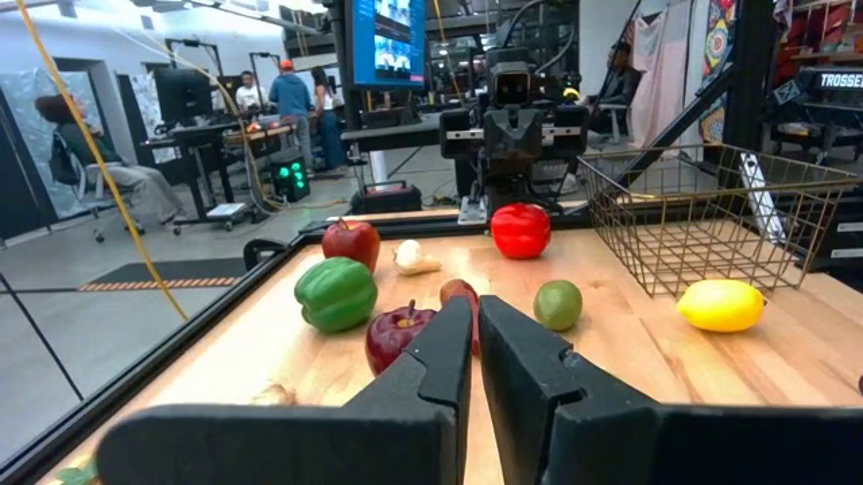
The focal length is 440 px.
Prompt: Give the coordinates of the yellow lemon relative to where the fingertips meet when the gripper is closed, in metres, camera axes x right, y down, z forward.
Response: [0.257, 0.036, 0.295]

